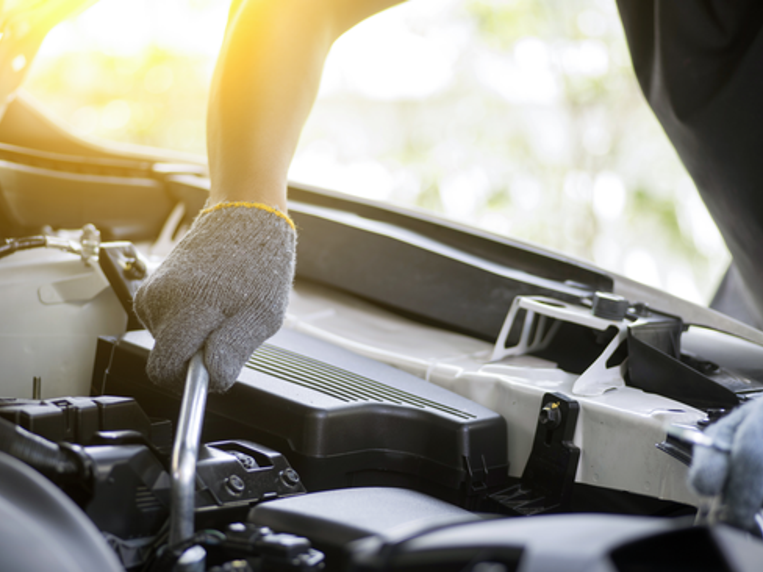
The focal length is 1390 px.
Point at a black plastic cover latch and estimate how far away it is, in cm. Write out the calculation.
Location: (546, 461)
Edge pixels: (526, 514), (571, 399)
Apparent size = √((571 − 526)² + (514 − 399)²) = 123 px
Actual size ≈ 8.2 cm
Depth = focal length × actual size / apparent size = 1390 × 8.2 / 123 = 92.7 cm
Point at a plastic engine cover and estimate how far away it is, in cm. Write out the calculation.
Location: (333, 418)
Edge pixels: (96, 358), (505, 458)
Apparent size = √((505 − 96)² + (458 − 358)²) = 421 px
Actual size ≈ 28.3 cm
Depth = focal length × actual size / apparent size = 1390 × 28.3 / 421 = 93.4 cm
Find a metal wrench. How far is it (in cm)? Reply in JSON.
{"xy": [726, 450], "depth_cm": 70.5}
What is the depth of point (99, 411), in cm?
86.3
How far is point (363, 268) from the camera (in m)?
1.179
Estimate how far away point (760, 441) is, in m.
0.696
